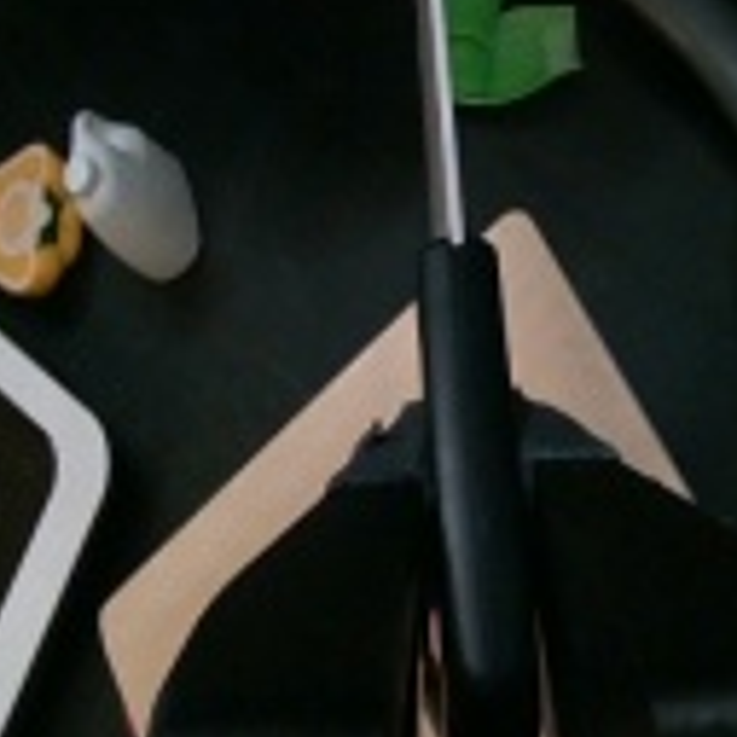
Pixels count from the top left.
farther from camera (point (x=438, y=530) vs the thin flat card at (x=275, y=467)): thin flat card at (x=275, y=467)
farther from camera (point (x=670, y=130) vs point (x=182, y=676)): point (x=670, y=130)
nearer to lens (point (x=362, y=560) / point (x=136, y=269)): point (x=362, y=560)
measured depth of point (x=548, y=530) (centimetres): 10
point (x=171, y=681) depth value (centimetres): 8
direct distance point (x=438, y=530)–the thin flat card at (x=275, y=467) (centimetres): 14
